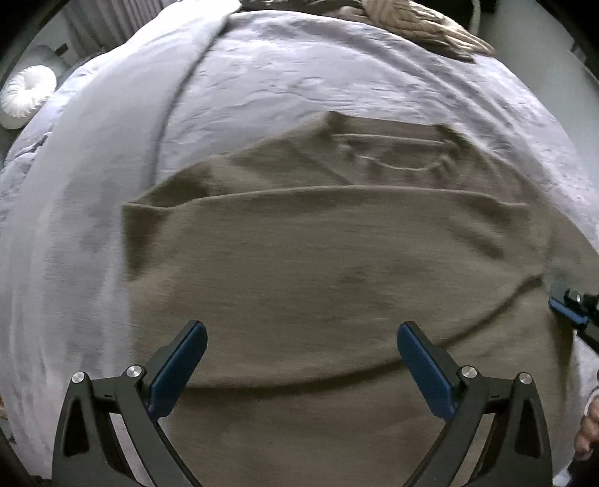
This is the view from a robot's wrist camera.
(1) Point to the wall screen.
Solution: I can't find the wall screen in this picture.
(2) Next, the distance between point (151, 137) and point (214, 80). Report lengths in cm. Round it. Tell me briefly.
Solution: Straight line: 12 cm.
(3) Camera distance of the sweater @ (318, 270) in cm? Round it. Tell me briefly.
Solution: Approximately 15 cm.
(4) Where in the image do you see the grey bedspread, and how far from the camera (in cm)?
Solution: (299, 75), 22 cm
